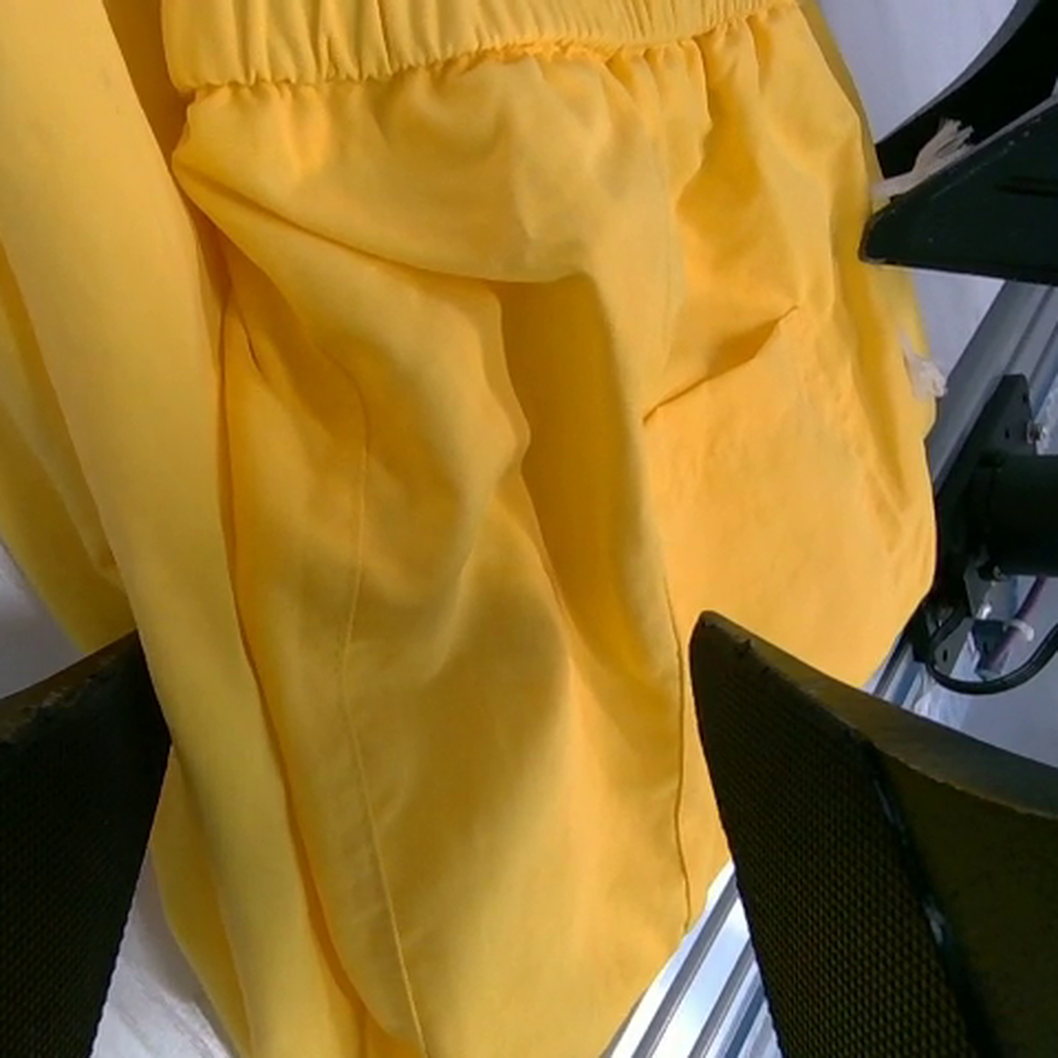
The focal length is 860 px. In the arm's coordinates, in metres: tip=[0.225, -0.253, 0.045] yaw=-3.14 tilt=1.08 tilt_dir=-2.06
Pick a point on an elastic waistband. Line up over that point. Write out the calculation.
Elastic waistband: at (223, 42)
Where the gripper would land: (424, 627)
Offset right in the picture ≈ -0.041 m
Offset up in the picture ≈ 0.084 m
Picture right, in the arm's axes = (cos(yaw), sin(yaw)) = (cos(-3.14), sin(-3.14)) = (-1.000, -0.002)
Picture up, in the arm's axes = (-sin(yaw), cos(yaw)) = (0.002, -1.000)
Move = offset right × picture right + offset up × picture up = -0.041 × (-1.000, -0.002) + 0.084 × (0.002, -1.000) = (0.041, -0.084) m
Goal = tip + move = (0.225, -0.253) + (0.041, -0.084) = (0.266, -0.337) m
Length of the move = √(0.041² + (-0.084)²) = 0.093 m
Already lined up (within 0.02 m)? 0.093 ≥ 0.02, so no
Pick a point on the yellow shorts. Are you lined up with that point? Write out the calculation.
Yellow shorts: at (400, 353)
Where the gripper would land: (424, 627)
Offset right in the picture ≈ -0.013 m
Offset up in the picture ≈ 0.044 m
Picture right, in the arm's axes = (cos(yaw), sin(yaw)) = (cos(-3.14), sin(-3.14)) = (-1.000, -0.002)
Picture up, in the arm's axes = (-sin(yaw), cos(yaw)) = (0.002, -1.000)
Move = offset right × picture right + offset up × picture up = -0.013 × (-1.000, -0.002) + 0.044 × (0.002, -1.000) = (0.013, -0.044) m
Goal = tip + move = (0.225, -0.253) + (0.013, -0.044) = (0.238, -0.297) m
Length of the move = √(0.013² + (-0.044)²) = 0.046 m
Lined up (within 0.02 m)? 0.046 ≥ 0.02, so no
